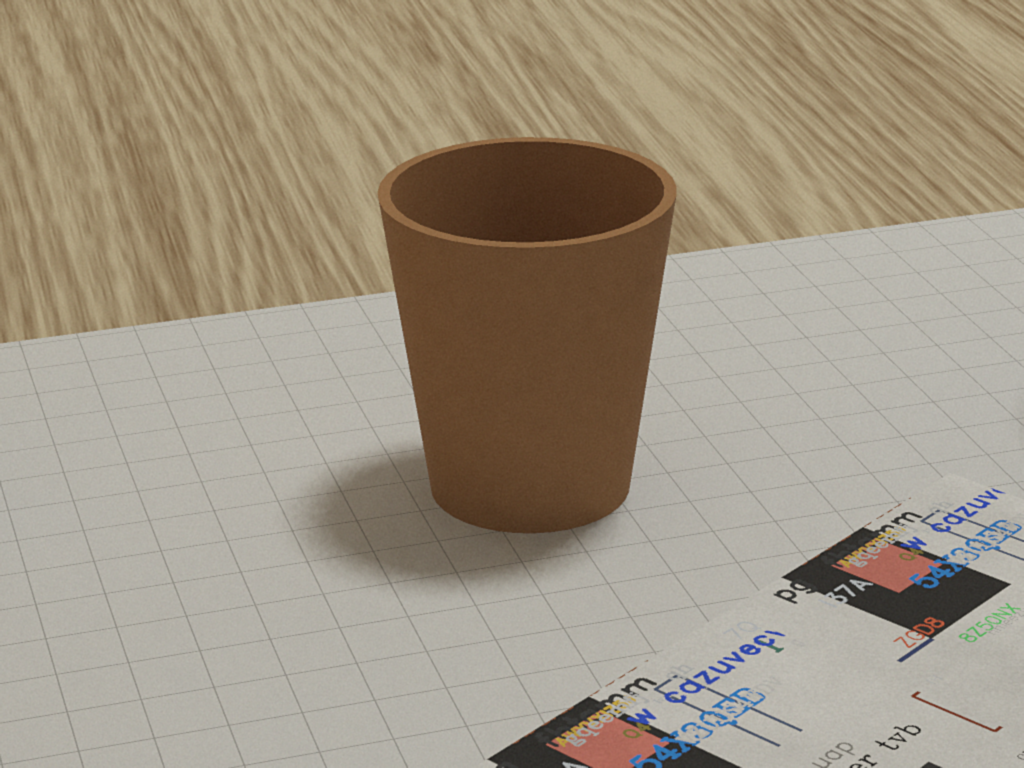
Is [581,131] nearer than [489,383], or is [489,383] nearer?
[489,383]

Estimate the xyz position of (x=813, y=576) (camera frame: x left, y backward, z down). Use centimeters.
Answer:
(-5.9, -53.3, 3.8)

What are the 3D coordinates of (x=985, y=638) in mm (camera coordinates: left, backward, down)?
(-89, -511, 48)

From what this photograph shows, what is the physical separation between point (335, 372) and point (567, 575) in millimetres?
131

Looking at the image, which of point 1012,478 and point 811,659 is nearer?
point 811,659

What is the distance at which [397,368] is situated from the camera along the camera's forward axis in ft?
2.486

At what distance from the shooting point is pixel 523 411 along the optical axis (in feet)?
2.136

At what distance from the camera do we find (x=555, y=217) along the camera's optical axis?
69.4 cm

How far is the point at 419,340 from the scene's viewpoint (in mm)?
656

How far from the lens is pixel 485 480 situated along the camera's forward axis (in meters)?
0.665

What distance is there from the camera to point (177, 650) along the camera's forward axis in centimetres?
62.3

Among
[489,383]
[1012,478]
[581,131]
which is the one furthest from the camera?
[581,131]

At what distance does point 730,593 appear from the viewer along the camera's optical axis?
0.643m

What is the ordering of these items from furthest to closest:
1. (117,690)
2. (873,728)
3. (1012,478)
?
1. (1012,478)
2. (117,690)
3. (873,728)

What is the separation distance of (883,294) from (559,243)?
0.198 meters

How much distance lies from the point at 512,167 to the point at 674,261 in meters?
0.143

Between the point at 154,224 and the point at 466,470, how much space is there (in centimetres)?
22.8

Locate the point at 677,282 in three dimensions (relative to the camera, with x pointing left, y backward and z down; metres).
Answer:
(-0.049, -0.809, -0.030)

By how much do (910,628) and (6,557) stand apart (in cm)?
24.8

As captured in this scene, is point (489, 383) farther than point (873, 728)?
Yes

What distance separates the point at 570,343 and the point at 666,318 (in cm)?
14.7

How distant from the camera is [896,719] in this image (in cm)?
48.6

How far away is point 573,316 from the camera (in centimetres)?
63.8
